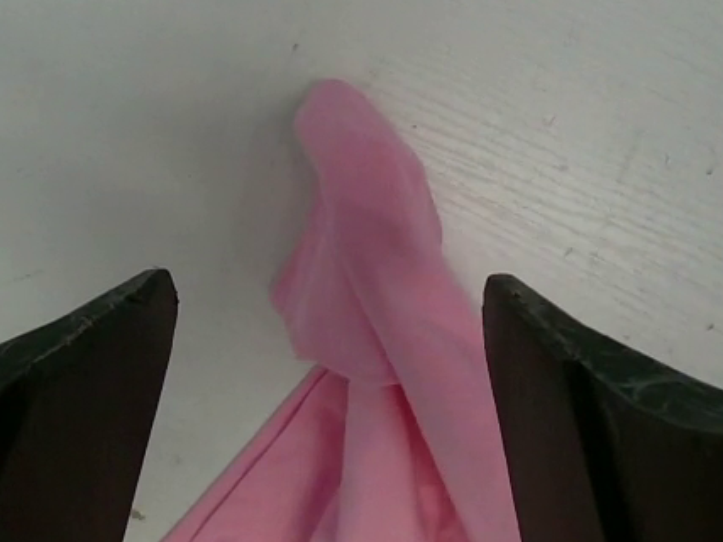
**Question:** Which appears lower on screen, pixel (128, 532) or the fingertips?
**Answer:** pixel (128, 532)

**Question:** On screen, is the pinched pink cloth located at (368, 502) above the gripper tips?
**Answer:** no

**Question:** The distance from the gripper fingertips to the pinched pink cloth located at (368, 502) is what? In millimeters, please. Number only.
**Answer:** 140

